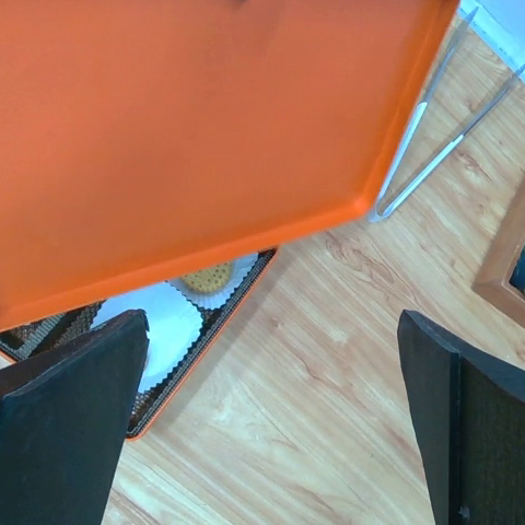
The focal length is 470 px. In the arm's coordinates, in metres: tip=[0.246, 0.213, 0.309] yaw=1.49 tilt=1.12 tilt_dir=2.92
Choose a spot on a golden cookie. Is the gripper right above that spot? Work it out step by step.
Golden cookie: pixel (208, 283)
Going straight down, the gripper lands at: (195, 353)
Error right in the image ~ 0.009 m
Error up in the image ~ 0.061 m
Image right, in the arm's axes = (cos(yaw), sin(yaw)) = (cos(1.49), sin(1.49)) = (0.081, 0.997)
Image up, in the arm's axes = (-sin(yaw), cos(yaw)) = (-0.997, 0.081)
Move = error right * image right + error up * image up = 0.009 * (0.081, 0.997) + 0.061 * (-0.997, 0.081) = (-0.060, 0.014) m
New position = tip + move = (0.246, 0.213) + (-0.060, 0.014) = (0.186, 0.227) m
Distance to move = sqrt((-0.060)**2 + 0.014**2) = 0.062 m
Lined up (within 0.02 m)? 0.062 >= 0.02, so no
